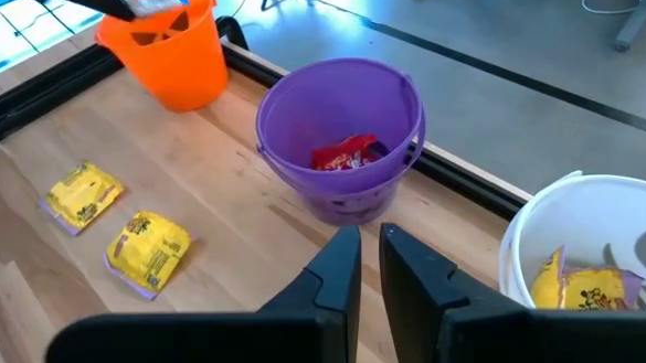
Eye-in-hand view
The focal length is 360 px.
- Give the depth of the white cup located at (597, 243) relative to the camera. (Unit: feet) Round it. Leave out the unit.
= 1
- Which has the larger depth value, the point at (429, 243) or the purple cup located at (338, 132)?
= purple cup located at (338, 132)
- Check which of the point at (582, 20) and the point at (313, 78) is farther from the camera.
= point at (582, 20)
